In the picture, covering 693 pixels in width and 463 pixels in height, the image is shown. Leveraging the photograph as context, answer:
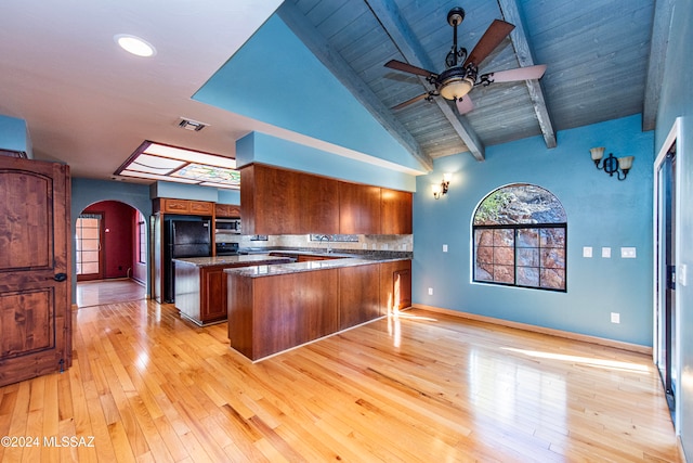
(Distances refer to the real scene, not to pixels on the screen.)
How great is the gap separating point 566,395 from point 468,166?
3.16 m

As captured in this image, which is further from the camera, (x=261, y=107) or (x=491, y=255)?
(x=491, y=255)

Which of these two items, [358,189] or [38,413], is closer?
[38,413]

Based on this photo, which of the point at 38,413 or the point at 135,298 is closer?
the point at 38,413

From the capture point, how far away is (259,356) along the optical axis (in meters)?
3.10

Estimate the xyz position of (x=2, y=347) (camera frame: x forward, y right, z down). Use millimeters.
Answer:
(2578, -2944, 992)

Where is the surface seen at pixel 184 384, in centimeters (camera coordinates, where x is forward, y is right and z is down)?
(259, -139, 131)

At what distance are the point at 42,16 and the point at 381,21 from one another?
2.32 metres

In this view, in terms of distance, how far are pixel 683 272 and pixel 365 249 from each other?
4.49 m

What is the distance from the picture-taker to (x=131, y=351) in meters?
3.29

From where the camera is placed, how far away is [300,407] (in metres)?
2.27

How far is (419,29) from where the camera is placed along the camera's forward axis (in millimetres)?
2941

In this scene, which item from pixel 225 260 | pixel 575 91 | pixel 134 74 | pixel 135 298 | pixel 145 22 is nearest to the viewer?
pixel 145 22

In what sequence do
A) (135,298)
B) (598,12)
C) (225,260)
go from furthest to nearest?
1. (135,298)
2. (225,260)
3. (598,12)

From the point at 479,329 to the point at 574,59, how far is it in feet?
10.5

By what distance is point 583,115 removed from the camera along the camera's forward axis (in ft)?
11.4

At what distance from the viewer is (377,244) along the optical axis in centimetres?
577

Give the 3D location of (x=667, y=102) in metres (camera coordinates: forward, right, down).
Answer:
(2.29, 2.44, -0.98)

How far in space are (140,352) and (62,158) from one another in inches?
121

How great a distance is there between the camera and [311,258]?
591 centimetres

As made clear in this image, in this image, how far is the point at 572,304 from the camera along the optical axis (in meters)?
3.70

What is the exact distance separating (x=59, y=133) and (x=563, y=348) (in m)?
6.03

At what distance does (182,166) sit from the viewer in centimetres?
456
